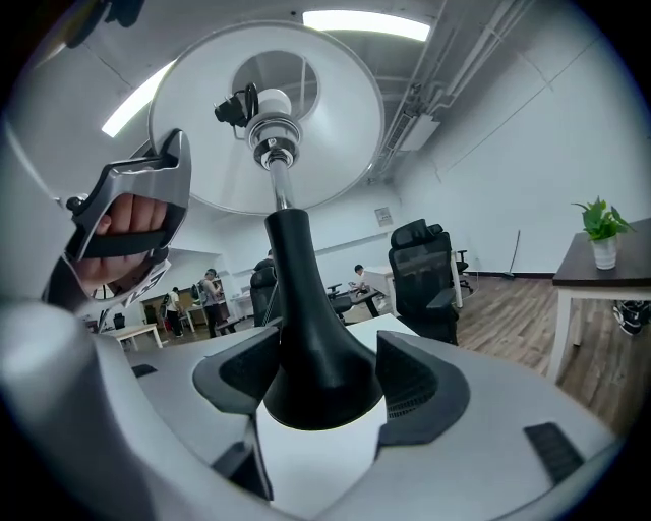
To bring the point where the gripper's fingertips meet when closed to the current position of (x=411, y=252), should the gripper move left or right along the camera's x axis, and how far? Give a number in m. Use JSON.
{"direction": "right", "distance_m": 0.658}

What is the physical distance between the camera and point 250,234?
14.167 ft

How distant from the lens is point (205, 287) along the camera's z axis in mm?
2693

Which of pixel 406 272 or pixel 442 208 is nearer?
pixel 406 272

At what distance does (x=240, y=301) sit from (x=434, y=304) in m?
4.862

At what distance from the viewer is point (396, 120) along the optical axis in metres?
1.959

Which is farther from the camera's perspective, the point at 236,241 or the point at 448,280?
the point at 236,241

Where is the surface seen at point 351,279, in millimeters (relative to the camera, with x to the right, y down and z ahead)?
(733, 687, 4483)

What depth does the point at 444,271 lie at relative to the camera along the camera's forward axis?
0.865m

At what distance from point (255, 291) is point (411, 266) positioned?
1.460 meters

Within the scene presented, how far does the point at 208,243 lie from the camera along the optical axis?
3846 mm

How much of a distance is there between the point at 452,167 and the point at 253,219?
16.649ft

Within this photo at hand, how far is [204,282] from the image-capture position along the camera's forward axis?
2.681 metres

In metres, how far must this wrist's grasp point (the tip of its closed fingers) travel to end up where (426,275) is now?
1.127

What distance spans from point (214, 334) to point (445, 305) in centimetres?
387.4

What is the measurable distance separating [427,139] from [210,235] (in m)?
6.110

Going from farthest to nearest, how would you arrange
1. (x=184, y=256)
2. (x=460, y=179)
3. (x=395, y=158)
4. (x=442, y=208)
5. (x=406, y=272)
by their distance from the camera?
(x=184, y=256) > (x=395, y=158) > (x=442, y=208) > (x=460, y=179) > (x=406, y=272)

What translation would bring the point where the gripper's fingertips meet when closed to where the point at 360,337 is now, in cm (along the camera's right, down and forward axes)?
(12.8, 23.8, 40.1)

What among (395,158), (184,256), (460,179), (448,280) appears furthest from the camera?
(184,256)

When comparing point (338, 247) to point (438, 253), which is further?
point (338, 247)

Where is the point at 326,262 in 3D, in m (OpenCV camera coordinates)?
(-0.017, 0.174, 4.494)

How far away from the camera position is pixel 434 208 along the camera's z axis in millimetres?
3043

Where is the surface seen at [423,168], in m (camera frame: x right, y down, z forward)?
(2.235, -2.020, 2.934)

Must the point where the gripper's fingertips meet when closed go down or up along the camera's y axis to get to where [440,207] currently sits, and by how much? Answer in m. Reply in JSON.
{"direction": "up", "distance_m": 1.130}

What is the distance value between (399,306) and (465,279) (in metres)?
2.548

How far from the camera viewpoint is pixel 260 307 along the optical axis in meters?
1.439

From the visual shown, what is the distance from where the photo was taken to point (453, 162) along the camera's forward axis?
213.3cm
